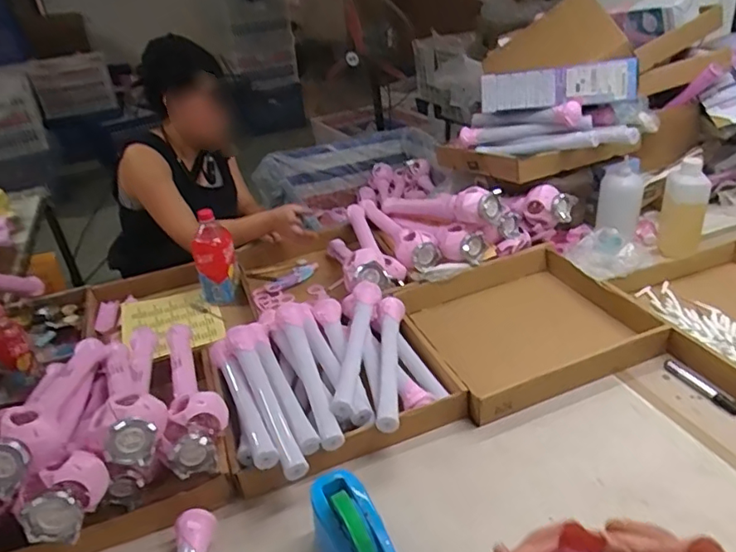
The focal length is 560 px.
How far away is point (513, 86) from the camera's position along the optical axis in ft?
4.435

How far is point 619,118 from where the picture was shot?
1.411 metres

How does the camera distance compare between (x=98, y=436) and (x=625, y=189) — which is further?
(x=625, y=189)

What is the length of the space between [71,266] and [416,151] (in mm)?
1439

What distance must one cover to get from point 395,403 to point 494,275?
0.490 m

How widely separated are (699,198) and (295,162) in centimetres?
155.3

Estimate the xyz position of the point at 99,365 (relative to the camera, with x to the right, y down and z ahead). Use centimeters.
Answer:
(-50.0, 16.6, 105.6)

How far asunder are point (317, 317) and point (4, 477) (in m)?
0.548

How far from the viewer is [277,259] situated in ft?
4.931

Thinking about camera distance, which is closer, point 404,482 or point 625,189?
point 404,482

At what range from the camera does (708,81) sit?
1460mm

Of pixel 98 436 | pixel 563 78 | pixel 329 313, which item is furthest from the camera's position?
pixel 563 78

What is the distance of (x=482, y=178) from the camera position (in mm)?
1489

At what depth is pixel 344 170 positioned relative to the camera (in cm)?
246.4

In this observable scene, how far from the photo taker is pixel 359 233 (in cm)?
151.6

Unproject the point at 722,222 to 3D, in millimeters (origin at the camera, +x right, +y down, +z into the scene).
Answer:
(955, -144, 1496)

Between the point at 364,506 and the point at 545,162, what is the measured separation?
36.35 inches

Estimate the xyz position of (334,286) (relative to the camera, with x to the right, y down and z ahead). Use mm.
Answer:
(-80, 25, 1340)

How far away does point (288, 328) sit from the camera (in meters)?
1.024

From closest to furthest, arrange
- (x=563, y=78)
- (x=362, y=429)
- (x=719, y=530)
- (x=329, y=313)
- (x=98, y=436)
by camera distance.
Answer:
1. (x=719, y=530)
2. (x=98, y=436)
3. (x=362, y=429)
4. (x=329, y=313)
5. (x=563, y=78)

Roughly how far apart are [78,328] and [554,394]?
1054 millimetres

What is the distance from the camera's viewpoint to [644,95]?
4.789 ft

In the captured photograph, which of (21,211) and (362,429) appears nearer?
(362,429)
